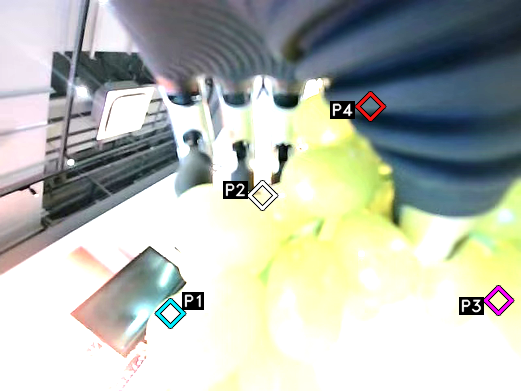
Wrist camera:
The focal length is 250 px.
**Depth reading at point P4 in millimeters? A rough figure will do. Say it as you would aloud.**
fifty-three millimetres

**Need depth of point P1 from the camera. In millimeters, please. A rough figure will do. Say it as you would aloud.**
seventy-eight millimetres

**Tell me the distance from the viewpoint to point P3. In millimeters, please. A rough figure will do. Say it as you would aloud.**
ninety millimetres

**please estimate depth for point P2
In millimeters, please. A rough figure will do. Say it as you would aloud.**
one hundred one millimetres

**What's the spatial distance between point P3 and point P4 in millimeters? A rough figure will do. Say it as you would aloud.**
eighty-nine millimetres

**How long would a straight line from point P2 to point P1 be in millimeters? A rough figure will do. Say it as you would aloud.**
fifty-two millimetres

